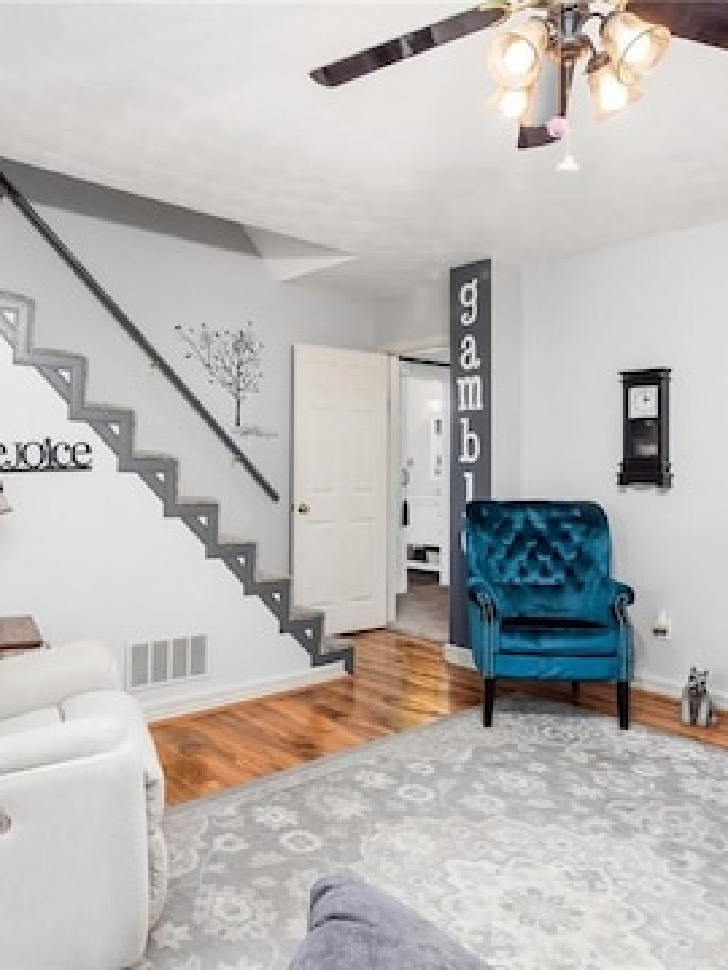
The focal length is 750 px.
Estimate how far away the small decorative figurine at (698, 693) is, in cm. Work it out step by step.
Endpoints: (697, 667), (697, 726)
True size ≈ 29.0 cm
Size in pixels = 726 - 667 = 59 px
Depth = focal length × true size / size in pixels = 750 × 29.0 / 59 = 368.6 cm
